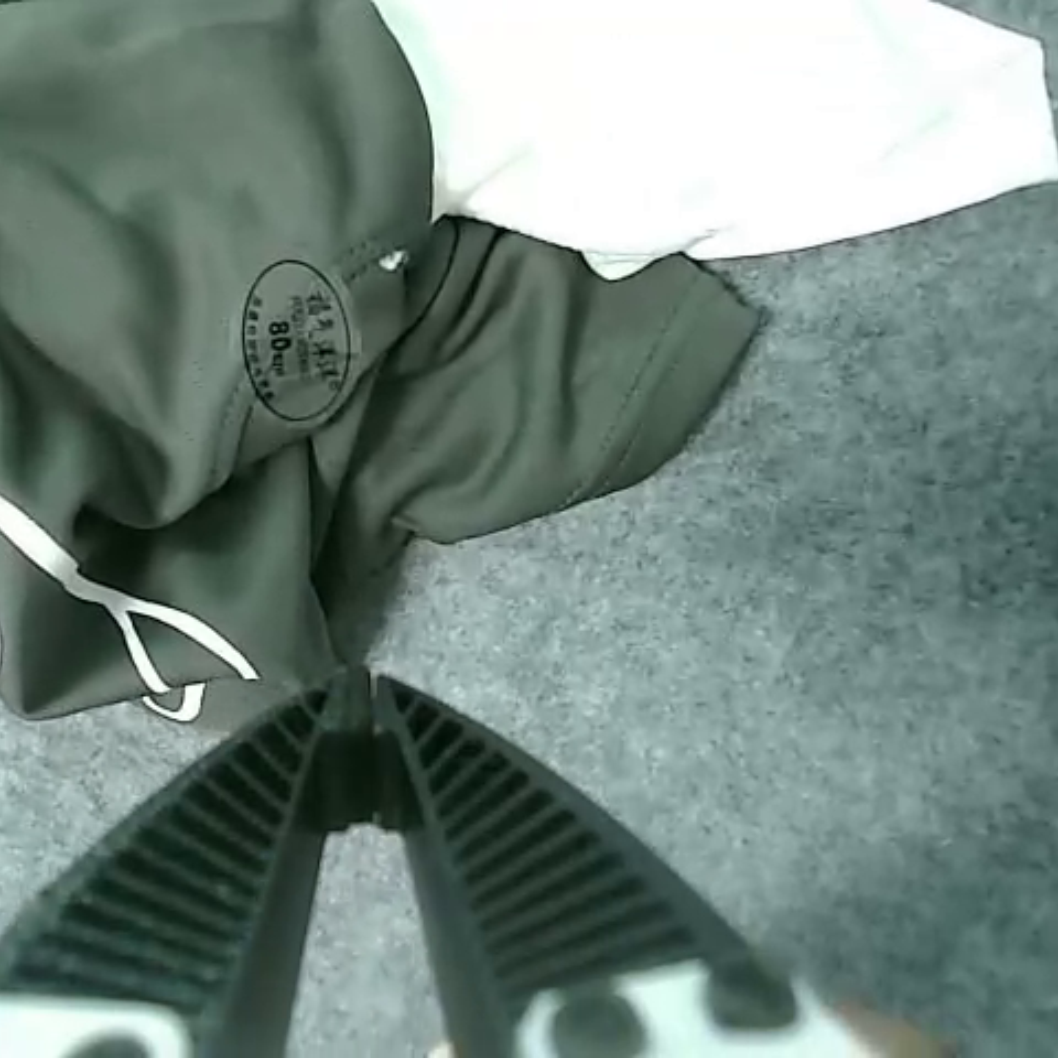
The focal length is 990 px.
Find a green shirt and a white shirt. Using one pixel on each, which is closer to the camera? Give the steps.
Green shirt: at (56, 331), depth ~ 19.3 cm
White shirt: at (697, 109), depth ~ 21.3 cm
Comparison: 19.3 < 21.3
Answer: green shirt
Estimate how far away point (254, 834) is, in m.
0.099
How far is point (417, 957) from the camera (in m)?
0.255
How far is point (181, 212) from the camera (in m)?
0.191
